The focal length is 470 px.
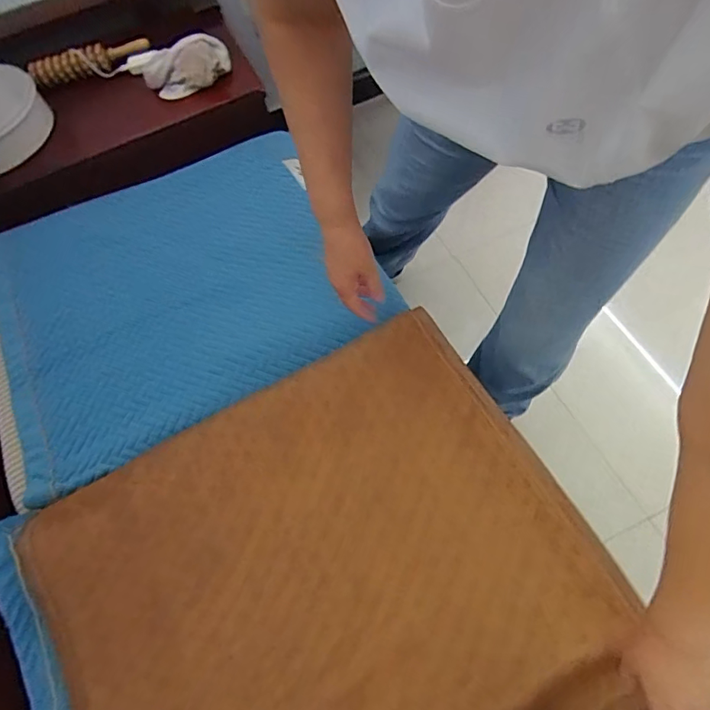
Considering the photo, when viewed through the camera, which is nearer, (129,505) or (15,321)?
(129,505)

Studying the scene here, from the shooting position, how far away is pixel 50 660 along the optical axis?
25.66 inches

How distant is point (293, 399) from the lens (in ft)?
2.415

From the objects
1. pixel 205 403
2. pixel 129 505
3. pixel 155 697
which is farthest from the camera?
pixel 205 403

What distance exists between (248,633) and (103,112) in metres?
1.191

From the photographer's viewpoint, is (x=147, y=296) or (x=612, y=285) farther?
(x=147, y=296)

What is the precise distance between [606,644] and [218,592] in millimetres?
498

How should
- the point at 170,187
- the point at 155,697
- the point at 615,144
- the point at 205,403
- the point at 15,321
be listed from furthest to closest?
the point at 170,187 → the point at 15,321 → the point at 205,403 → the point at 155,697 → the point at 615,144

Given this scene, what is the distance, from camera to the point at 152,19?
1137 millimetres

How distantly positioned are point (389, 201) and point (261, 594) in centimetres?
71.1

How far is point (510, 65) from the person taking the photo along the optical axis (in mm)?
229

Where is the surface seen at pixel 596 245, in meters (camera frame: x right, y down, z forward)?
(0.301, -0.137, 0.582)

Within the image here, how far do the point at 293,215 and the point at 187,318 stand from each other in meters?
0.315

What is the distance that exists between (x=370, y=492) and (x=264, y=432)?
18.5cm

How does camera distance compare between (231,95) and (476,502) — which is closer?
(476,502)

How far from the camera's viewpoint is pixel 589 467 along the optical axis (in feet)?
3.626

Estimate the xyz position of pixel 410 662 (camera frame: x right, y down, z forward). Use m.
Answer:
(0.069, 0.381, 0.578)

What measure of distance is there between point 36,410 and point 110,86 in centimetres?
81.4

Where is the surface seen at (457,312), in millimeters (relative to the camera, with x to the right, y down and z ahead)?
(304, -126, 1386)

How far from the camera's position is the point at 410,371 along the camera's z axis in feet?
2.420

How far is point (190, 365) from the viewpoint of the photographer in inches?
33.60

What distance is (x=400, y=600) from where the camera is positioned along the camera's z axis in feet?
2.011

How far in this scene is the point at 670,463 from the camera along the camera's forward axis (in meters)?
1.031
